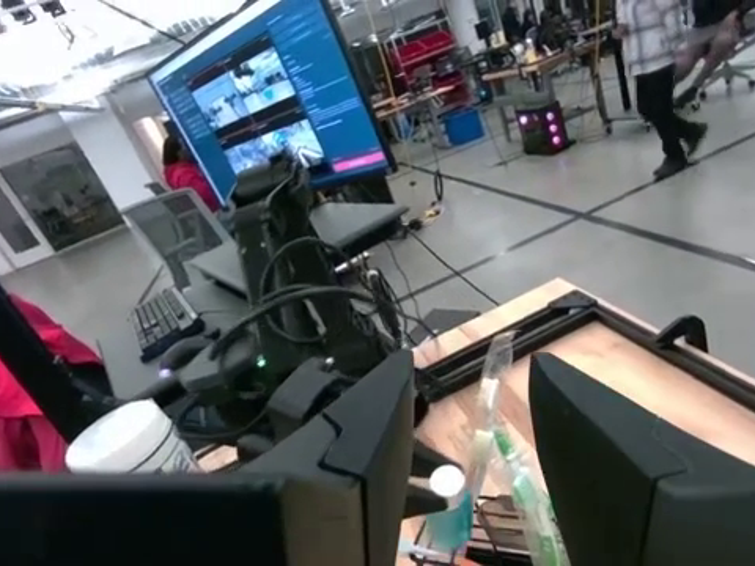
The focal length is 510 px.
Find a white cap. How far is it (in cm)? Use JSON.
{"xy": [120, 441], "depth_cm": 56.3}
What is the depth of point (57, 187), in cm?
478.0
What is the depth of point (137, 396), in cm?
99.3
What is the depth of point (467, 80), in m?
5.72
